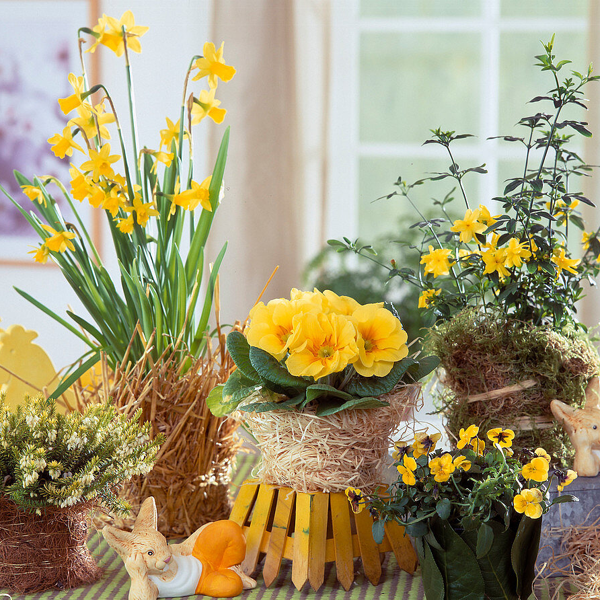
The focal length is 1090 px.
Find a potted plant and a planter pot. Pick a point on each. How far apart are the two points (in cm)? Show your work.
Potted plant: at (144, 270), depth ≈ 100.7 cm
Planter pot: at (35, 547), depth ≈ 86.5 cm
Difference across the image ≈ 23.4 cm
Depth difference = 100.7 − 86.5 = 14.2 cm
Distance = √(difference across the image² + depth difference²) = √(23.4² + 14.2²) = 27.4 cm
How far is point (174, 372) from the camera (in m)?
0.981
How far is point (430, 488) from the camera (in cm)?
83.3
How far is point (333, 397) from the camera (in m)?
0.894
